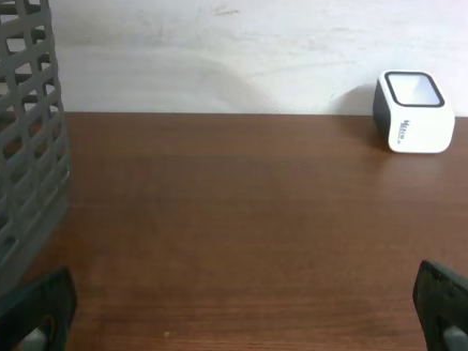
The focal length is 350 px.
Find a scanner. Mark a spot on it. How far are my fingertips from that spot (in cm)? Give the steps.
Where the fingertips would meet: pixel (243, 281), depth ≈ 9.5 cm
Scanner: pixel (413, 110), depth ≈ 48.3 cm
Forward = object depth − fingertip depth = 48.3 − 9.5 = 38.8 cm
Right of the fingertips ≈ 23.4 cm
Down from the fingertips ≈ -10.1 cm
Distance = √(forward² + right² + down²) = √(38.8² + 23.4² + (-10.1)²) = 46.4 cm
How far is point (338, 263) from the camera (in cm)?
32.5
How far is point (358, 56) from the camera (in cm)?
58.1
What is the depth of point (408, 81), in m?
0.530
